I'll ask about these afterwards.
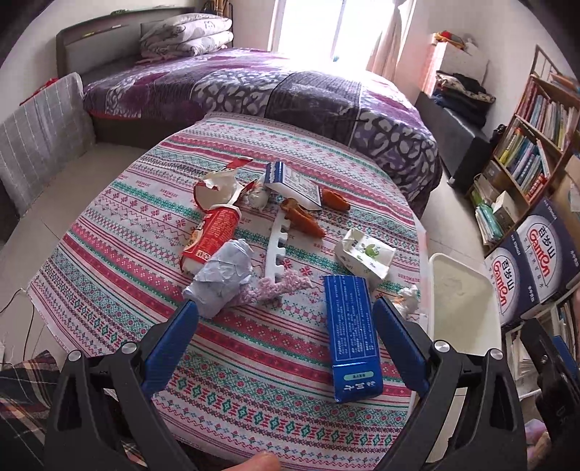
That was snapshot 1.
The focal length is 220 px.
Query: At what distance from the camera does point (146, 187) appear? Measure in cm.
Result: 34.7
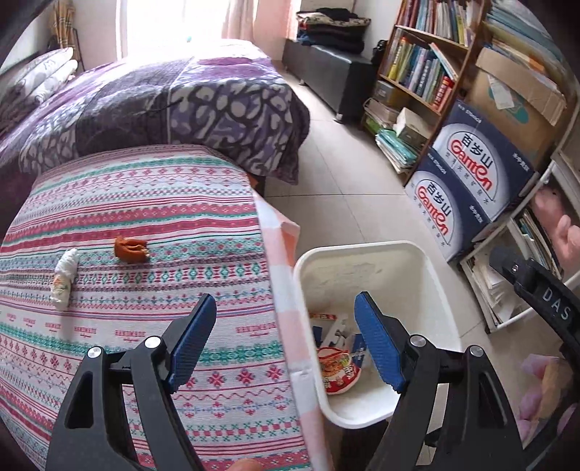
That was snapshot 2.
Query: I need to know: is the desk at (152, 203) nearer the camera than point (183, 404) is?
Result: no
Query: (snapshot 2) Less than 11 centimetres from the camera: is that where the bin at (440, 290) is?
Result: no
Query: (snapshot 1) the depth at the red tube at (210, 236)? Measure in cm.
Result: 26.1
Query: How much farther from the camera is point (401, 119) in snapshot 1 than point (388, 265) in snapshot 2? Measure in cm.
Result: 21.4
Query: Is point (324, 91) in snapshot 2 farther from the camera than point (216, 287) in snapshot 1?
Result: yes
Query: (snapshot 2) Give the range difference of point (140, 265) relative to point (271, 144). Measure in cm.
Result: -21.2
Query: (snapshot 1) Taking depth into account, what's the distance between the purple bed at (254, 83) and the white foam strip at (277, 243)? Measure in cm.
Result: 56.8
